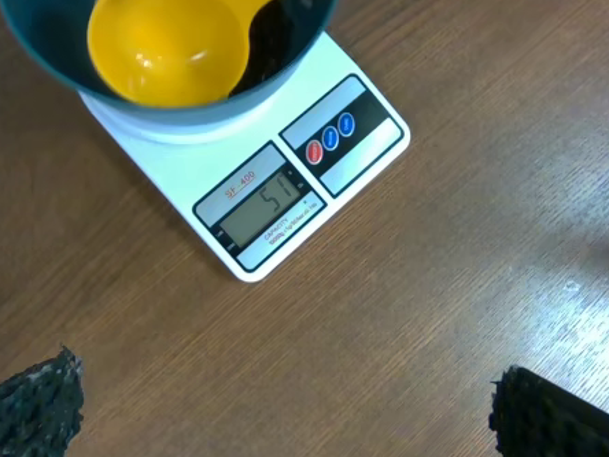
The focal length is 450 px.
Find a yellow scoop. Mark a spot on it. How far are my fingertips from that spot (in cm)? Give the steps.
Where the fingertips would meet: pixel (291, 388), depth ≈ 9.5 cm
Yellow scoop: pixel (168, 28), depth ≈ 17.9 cm
Ahead = object depth - fingertip depth = 17.9 - 9.5 = 8.4 cm
Right of the fingertips ≈ -5.1 cm
Down from the fingertips ≈ -11.5 cm
Distance = sqrt(ahead^2 + right^2 + down^2) = sqrt(8.4^2 + (-5.1)^2 + (-11.5)^2) = 15.1 cm
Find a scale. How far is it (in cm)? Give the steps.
Location: (259, 173)
Edge pixels: (164, 194), (335, 43)
Span in pixels = sqrt((335 - 164)^2 + (194 - 43)^2) = 228 px
True span ≈ 15.2 cm
Depth = focal length * true span / span in pixels = 450 * 15.2 / 228 = 30.0 cm
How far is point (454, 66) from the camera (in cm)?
33.1
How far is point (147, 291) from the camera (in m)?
0.291
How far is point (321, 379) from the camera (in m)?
0.290
